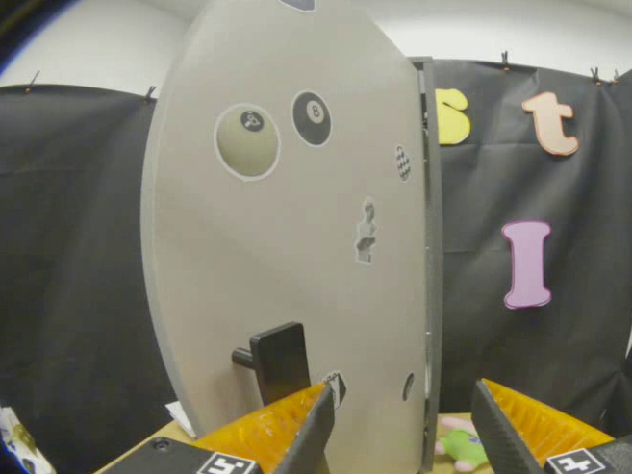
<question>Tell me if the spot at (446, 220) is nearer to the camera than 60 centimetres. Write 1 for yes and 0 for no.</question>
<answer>0</answer>
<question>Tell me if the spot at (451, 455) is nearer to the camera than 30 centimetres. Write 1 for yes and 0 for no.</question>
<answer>0</answer>
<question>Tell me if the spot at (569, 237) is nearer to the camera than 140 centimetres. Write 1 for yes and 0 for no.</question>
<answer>1</answer>
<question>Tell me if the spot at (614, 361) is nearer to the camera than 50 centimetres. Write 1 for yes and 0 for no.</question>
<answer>0</answer>
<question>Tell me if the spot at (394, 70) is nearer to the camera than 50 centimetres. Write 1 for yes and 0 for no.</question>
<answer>1</answer>
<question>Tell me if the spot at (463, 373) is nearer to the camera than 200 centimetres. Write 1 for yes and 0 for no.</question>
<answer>1</answer>
